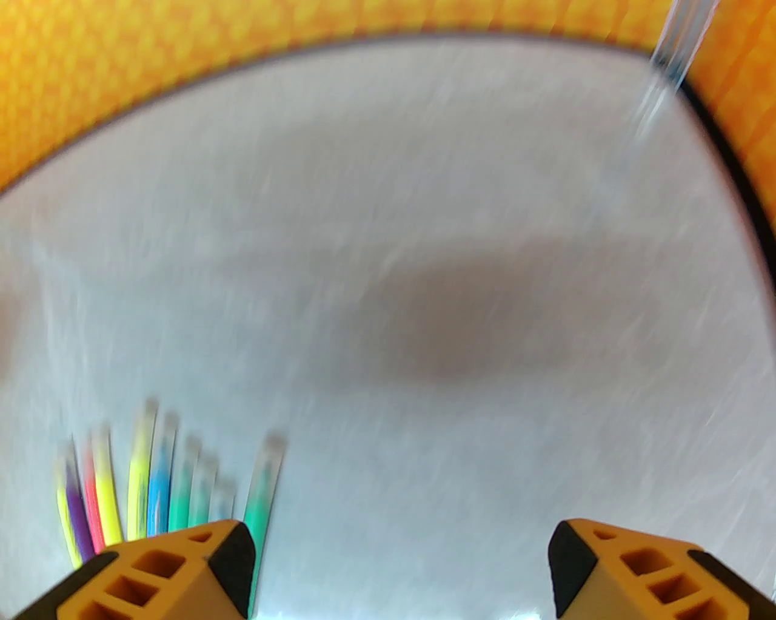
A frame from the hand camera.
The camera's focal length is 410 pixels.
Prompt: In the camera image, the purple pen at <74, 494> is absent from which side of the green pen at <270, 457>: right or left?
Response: Right.

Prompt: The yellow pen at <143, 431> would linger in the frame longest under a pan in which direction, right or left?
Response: Left.

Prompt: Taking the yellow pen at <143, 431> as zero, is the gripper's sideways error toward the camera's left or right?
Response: Right.

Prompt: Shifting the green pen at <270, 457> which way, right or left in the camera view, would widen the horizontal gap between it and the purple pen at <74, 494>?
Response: Right.

